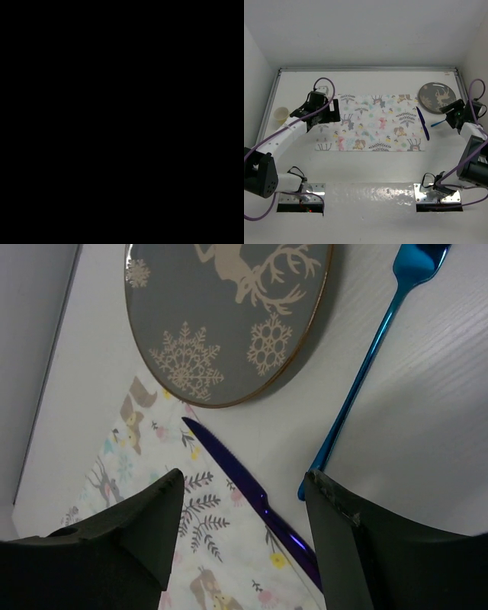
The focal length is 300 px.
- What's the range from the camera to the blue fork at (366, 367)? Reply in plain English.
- 7.2 inches or so.
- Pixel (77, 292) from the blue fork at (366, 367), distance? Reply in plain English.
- 15.5 inches
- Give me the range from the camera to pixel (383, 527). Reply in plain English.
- Roughly 3.0 inches.
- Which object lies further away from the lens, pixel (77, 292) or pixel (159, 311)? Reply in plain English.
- Pixel (77, 292), I'd say.
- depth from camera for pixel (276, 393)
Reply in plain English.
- About 9.0 inches.
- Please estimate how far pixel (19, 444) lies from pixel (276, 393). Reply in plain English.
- I'd say 28.0 inches.
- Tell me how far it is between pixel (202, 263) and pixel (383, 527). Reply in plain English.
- Roughly 9.5 inches.
